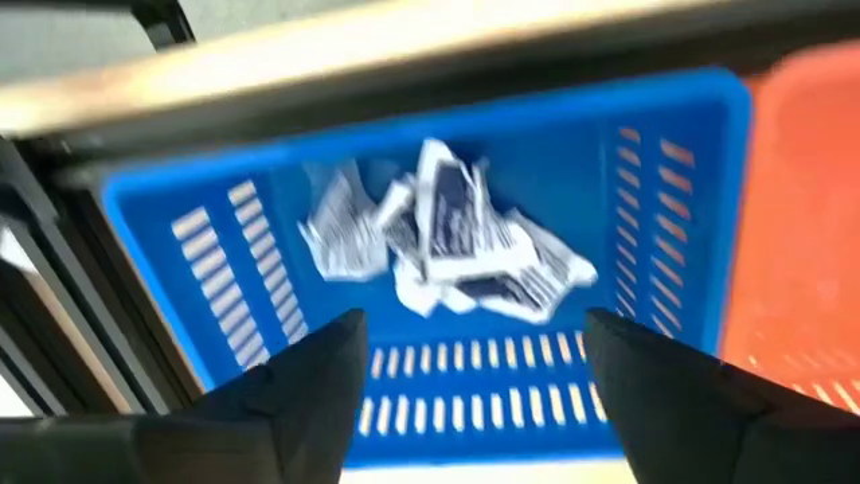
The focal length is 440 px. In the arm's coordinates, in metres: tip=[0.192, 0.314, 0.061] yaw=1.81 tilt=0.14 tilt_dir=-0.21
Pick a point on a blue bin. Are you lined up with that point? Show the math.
Blue bin: pixel (444, 269)
Where the gripper would land: (471, 233)
Error right in the image: about -0.009 m
Error up in the image: about -0.012 m
Image right, in the arm's axes = (cos(yaw), sin(yaw)) = (cos(1.81), sin(1.81)) = (-0.237, 0.972)
Image up, in the arm's axes = (-sin(yaw), cos(yaw)) = (-0.972, -0.237)
Move = error right * image right + error up * image up = -0.009 * (-0.237, 0.972) + (-0.012) * (-0.972, -0.237) = (0.014, -0.006) m
Target = tip + move = (0.192, 0.314) + (0.014, -0.006) = (0.206, 0.308) m
Distance to move = sqrt(0.014^2 + (-0.006)^2) = 0.015 m
Lined up (within 0.02 m)? 0.015 < 0.02, so yes
